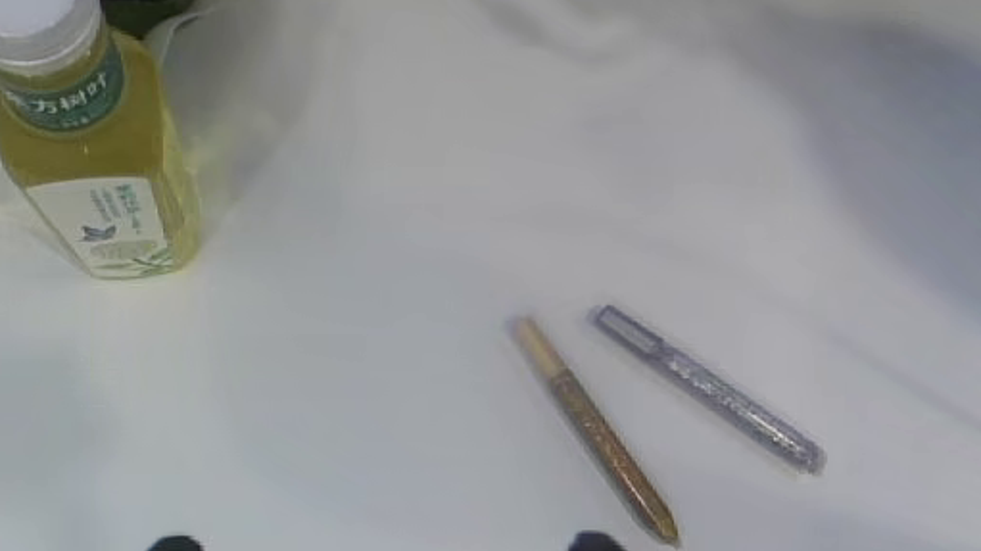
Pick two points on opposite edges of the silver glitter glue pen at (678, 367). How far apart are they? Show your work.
Real size ≈ 13.1 cm
Edge pixels: (597, 312), (823, 467)
Apparent size = √((823 - 597)² + (467 - 312)²) = 274 px
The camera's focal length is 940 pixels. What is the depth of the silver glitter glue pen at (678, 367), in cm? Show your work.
Distance from the camera = focal length · real size / apparent size = 940 · 13.1 / 274 = 44.9 cm
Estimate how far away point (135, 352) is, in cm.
45.4
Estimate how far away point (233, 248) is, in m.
0.468
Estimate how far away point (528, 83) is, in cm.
49.8
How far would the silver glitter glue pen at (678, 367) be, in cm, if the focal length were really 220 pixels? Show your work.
Distance from the camera = focal length · real size / apparent size = 220 · 13.1 / 274 = 10.5 cm
